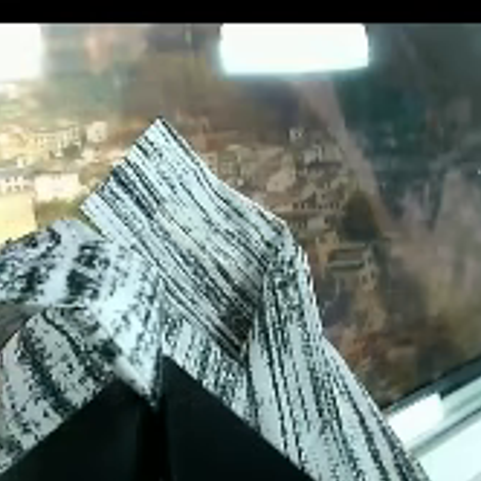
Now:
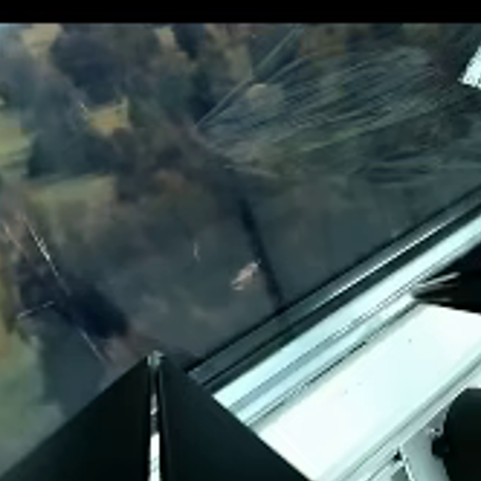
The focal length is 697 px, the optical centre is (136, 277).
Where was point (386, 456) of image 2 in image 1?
out of view
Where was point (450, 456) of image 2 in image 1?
out of view
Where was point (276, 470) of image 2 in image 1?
on the gripper
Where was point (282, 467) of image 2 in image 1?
on the gripper
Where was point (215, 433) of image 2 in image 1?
on the gripper
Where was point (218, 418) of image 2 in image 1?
on the gripper
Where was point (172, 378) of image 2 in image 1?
on the gripper
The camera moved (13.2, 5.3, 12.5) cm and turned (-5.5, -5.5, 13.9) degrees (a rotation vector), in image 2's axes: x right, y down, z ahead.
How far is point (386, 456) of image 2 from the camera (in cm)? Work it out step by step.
Match in image 1: out of view, so can't triangulate
Depth by eye ~ 58.7 cm
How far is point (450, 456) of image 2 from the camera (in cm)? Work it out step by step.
Match in image 1: out of view, so can't triangulate
Depth by eye ~ 60.3 cm
